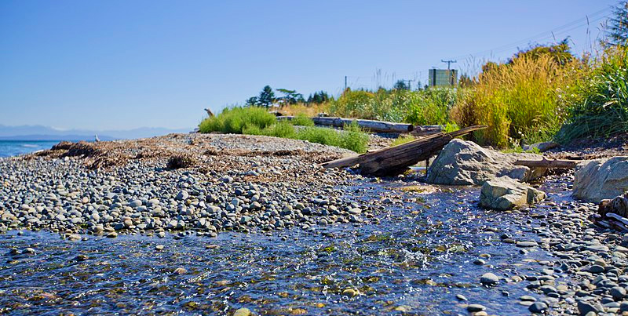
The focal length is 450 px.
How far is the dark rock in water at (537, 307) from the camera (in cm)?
234.2
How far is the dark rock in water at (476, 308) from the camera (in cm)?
238.3
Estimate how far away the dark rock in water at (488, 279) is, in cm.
273.6
